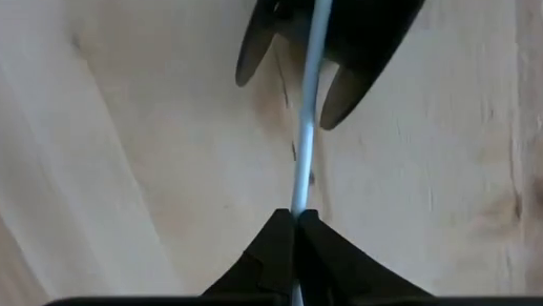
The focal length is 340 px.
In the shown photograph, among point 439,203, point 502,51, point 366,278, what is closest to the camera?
point 366,278

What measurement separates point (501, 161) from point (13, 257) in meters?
0.263

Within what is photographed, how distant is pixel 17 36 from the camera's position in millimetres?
151

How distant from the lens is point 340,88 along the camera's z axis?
0.396 ft

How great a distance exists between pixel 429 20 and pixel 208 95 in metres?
0.095

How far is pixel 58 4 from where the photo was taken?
0.146 meters

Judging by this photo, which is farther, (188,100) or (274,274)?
(188,100)

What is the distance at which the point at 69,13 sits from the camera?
146mm

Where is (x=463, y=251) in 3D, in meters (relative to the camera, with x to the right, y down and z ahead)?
(0.095, 0.049, 0.168)

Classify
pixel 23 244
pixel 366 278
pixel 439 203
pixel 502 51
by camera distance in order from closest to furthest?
pixel 366 278 → pixel 502 51 → pixel 439 203 → pixel 23 244

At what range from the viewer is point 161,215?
174 millimetres

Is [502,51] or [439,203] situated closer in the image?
[502,51]

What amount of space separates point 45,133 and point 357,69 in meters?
0.151

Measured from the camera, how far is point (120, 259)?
18.5cm

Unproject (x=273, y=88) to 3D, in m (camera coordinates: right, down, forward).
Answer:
(0.001, -0.028, 0.150)

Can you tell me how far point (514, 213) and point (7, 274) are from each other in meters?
0.278

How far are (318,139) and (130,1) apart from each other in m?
0.100

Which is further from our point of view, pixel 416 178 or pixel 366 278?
pixel 416 178

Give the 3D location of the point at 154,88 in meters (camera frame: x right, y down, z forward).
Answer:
(-0.053, -0.029, 0.154)

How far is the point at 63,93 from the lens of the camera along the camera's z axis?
0.518 ft

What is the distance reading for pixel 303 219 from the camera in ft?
0.317

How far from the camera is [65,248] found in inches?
7.32

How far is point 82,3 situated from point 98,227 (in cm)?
11.1
